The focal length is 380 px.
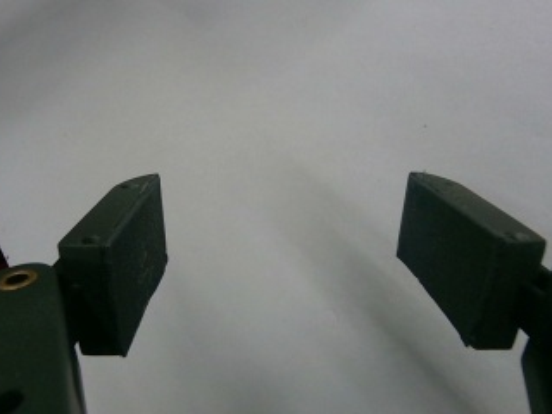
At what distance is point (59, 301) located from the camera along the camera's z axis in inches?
2.44

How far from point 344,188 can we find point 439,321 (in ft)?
0.204

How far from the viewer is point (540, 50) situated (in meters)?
0.163

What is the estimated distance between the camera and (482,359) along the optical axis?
12.1 centimetres

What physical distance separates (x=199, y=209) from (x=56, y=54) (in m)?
0.200

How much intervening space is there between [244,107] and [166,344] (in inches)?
4.76

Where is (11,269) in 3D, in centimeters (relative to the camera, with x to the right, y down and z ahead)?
(-5.1, 1.2, 6.9)

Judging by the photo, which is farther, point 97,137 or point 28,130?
point 28,130

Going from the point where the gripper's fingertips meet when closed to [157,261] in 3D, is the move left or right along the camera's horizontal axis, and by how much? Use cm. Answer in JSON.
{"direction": "left", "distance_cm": 3.3}

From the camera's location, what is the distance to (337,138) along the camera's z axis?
0.173 meters

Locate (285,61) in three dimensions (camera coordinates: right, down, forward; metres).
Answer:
(0.005, -0.079, 0.203)

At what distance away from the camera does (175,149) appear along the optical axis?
197mm

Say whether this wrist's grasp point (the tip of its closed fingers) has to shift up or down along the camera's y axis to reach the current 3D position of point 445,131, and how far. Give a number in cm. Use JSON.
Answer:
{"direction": "up", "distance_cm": 3.8}

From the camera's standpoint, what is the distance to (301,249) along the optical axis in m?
0.155

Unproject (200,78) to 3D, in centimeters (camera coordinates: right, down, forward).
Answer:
(-4.4, -7.5, 21.5)

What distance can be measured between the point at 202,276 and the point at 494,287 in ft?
0.379

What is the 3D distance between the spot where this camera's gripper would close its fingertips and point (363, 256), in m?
0.047

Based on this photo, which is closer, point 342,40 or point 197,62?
point 342,40

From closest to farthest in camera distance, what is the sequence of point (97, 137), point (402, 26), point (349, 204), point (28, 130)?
point (349, 204), point (402, 26), point (97, 137), point (28, 130)

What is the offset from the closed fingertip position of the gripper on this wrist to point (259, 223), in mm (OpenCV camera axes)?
(-10, 1, 53)

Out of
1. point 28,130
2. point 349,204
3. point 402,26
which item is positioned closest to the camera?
point 349,204

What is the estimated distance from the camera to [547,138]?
14.6 centimetres

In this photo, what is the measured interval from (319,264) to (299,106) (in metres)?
0.082

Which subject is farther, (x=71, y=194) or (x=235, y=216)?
(x=71, y=194)

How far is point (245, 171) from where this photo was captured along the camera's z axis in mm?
179

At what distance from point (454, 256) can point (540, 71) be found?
122 millimetres

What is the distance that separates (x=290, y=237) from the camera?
15.8cm
